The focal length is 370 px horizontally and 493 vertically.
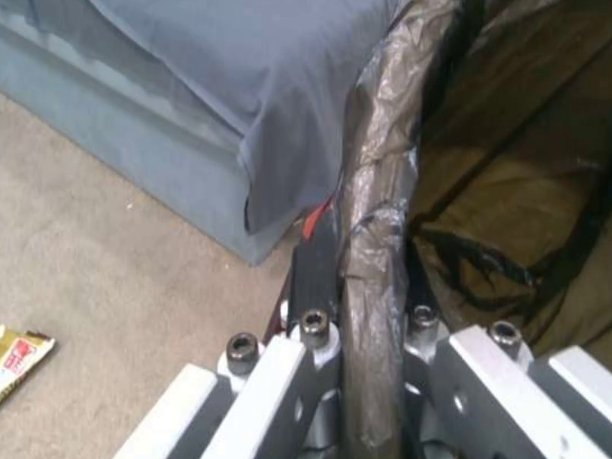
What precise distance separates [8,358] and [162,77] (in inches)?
13.83

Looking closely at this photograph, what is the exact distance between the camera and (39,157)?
2.615 ft

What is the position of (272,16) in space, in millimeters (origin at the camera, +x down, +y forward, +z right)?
(-240, 558, -51)

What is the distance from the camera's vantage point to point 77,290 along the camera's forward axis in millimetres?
606

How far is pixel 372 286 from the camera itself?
0.10 meters

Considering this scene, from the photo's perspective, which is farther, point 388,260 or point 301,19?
point 301,19

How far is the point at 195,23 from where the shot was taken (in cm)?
51.4

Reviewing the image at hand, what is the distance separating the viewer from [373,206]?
0.11 meters

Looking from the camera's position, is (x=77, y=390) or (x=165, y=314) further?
(x=165, y=314)

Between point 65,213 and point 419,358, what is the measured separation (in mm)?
776

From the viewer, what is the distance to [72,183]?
75.8cm

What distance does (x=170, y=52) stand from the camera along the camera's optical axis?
50.8 cm

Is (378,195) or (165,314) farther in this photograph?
(165,314)

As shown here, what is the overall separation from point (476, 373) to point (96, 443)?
21.04 inches

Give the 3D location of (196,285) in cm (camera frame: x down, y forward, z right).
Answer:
(7.3, 65.2, -18.9)

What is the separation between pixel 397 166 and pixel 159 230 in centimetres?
67.0

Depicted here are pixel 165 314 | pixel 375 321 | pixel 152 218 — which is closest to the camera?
pixel 375 321

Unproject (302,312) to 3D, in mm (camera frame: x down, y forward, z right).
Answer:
(18, 111, -1)

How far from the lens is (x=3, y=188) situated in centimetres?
73.2

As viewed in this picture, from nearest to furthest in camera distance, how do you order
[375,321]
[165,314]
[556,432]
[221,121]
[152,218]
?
[556,432] → [375,321] → [221,121] → [165,314] → [152,218]

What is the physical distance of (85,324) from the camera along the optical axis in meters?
0.57

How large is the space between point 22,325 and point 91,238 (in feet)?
0.50

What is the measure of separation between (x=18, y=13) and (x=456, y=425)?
2.920ft
